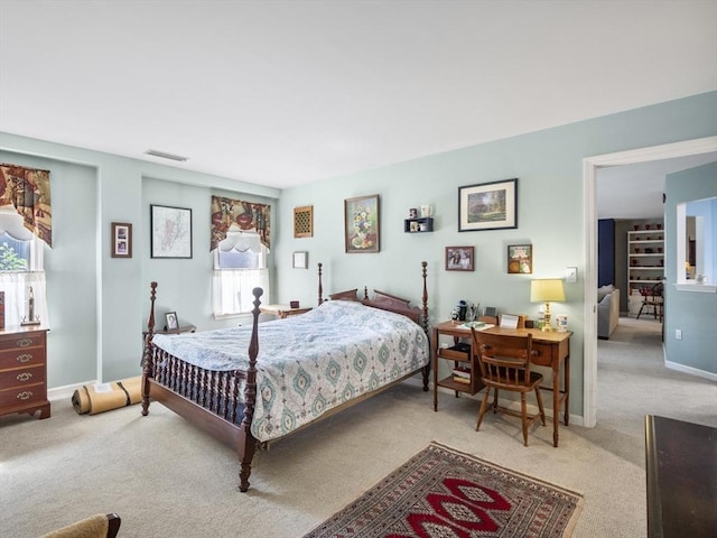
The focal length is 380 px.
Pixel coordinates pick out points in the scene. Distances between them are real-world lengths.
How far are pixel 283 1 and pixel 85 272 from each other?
12.7 ft

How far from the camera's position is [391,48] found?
2.20 metres

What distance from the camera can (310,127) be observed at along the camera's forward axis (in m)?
3.41

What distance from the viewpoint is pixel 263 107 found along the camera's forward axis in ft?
9.77

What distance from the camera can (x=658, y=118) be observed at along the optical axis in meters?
2.95

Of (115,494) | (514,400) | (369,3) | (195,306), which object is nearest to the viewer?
(369,3)

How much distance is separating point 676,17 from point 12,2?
3.24 m

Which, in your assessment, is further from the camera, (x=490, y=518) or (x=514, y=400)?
(x=514, y=400)

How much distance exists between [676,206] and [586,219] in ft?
9.37

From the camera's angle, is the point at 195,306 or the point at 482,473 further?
the point at 195,306

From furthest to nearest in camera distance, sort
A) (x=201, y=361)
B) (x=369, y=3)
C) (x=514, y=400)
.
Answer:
1. (x=514, y=400)
2. (x=201, y=361)
3. (x=369, y=3)

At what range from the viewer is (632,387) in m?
4.21

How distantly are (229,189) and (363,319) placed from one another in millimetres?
2875

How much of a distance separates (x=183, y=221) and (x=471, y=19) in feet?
14.1

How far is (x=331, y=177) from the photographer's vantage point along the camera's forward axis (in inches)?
208

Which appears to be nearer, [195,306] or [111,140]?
[111,140]

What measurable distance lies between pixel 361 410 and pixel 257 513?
5.23ft

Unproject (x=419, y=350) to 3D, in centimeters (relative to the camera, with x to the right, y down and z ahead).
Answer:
(65, 86, 401)

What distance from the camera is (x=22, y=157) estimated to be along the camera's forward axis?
12.6 feet

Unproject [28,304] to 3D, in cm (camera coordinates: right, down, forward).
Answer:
(-333, 36, 382)

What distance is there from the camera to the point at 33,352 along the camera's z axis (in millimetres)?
3357

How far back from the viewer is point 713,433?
118cm

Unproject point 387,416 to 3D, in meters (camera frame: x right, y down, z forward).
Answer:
(0.26, 1.36, 3.49)
